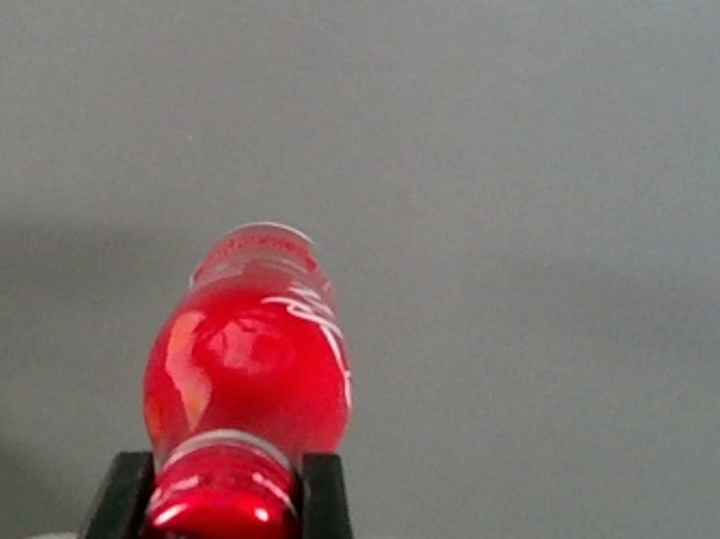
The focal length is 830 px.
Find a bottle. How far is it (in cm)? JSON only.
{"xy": [246, 376], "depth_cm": 17.6}
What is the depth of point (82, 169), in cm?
61.2
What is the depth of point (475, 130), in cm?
60.8
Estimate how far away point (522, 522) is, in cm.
69.4
